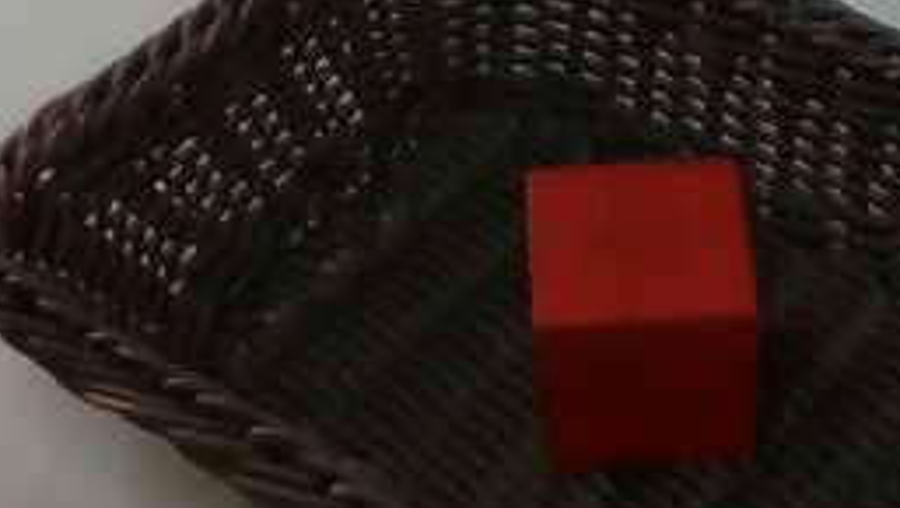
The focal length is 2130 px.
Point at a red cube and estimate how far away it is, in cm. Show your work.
Pixel: (642, 264)
Edge pixels: (637, 162), (655, 460)
Span in the image = sqrt((655 - 637)**2 + (460 - 162)**2) = 299 px
Real span ~ 6.8 cm
Depth = focal length * real span / span in the image = 2130 * 6.8 / 299 = 48.4 cm
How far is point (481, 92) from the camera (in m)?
0.578
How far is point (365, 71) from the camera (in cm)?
56.1
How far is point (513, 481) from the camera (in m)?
0.493
